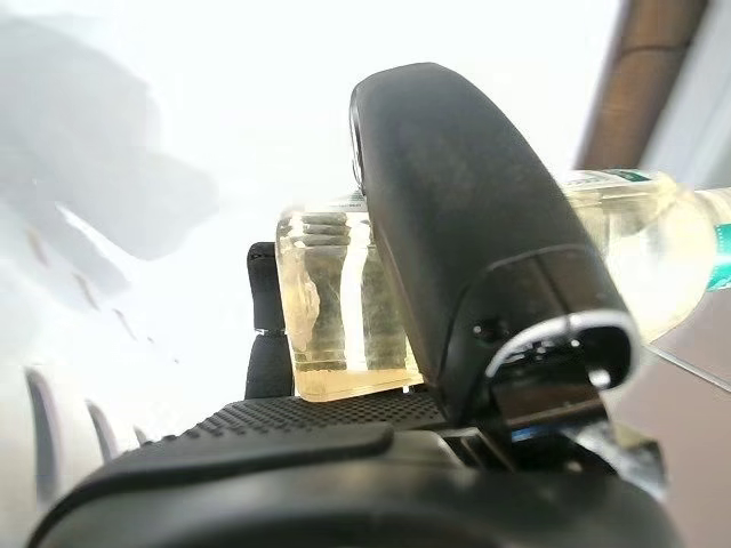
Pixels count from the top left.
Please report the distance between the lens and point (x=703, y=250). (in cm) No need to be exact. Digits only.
10
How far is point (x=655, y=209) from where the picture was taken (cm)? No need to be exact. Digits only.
10
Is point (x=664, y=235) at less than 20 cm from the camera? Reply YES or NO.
YES
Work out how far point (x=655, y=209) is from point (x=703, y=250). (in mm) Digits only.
20
